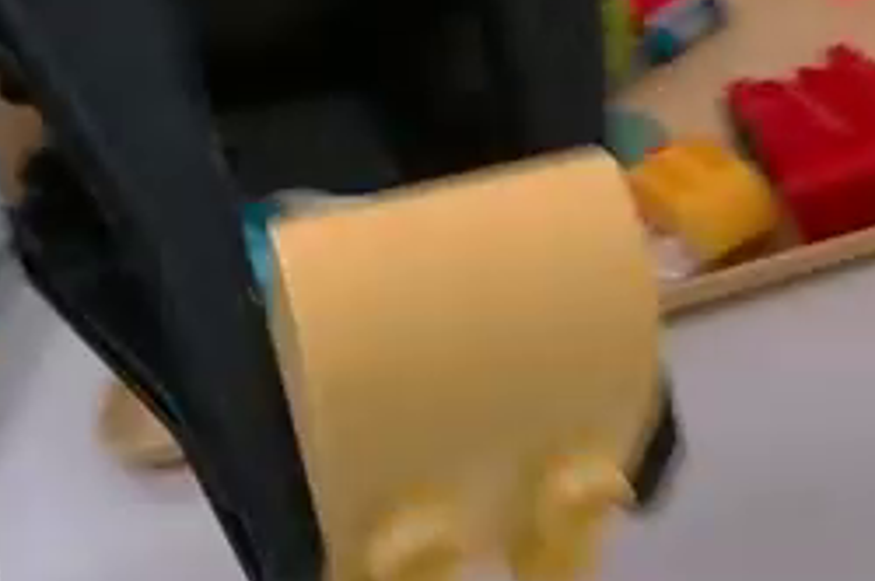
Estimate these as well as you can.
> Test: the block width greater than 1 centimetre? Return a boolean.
True
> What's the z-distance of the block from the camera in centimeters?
About 12.0 centimetres.
